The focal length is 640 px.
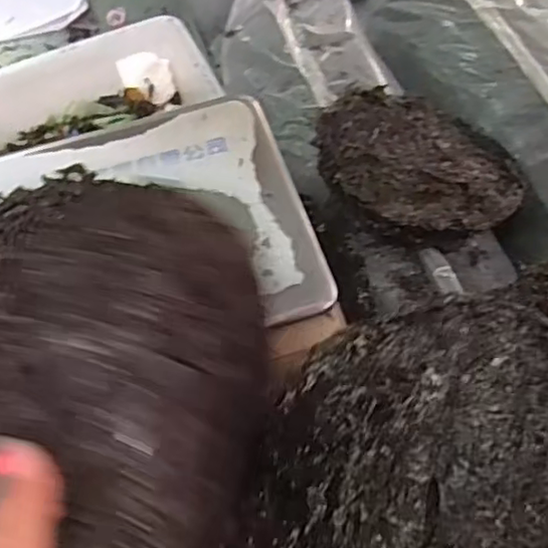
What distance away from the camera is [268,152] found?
0.55 metres

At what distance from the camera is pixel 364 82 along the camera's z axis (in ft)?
2.39

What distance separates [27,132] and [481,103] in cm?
58.5

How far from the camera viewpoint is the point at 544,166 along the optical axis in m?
0.68

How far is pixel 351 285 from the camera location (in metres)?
0.63

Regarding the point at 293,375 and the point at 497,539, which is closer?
the point at 497,539

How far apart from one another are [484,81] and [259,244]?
394 millimetres

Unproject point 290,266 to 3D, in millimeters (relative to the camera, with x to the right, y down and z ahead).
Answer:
(12, -5, 496)

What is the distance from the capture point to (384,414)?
0.35 metres

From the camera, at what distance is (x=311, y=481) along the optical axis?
34.8cm

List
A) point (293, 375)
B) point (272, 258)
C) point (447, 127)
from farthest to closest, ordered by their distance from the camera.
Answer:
point (447, 127), point (272, 258), point (293, 375)

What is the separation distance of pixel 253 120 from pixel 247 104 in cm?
2.7

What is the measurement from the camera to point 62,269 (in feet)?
0.96

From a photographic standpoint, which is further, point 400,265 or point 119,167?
point 400,265

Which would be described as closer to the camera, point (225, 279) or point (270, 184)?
point (225, 279)

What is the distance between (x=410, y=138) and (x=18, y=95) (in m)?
0.53

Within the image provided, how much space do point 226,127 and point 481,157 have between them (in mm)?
274

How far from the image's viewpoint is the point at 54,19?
1.03 metres

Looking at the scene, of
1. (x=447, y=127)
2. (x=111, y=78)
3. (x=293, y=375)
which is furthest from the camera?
(x=111, y=78)

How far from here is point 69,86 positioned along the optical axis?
0.88 metres

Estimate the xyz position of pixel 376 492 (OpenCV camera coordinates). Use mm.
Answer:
(53, 112, 325)

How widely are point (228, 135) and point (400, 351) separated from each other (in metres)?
0.27

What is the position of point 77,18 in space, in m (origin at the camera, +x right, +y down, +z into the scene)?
(-0.312, -0.404, 1.026)
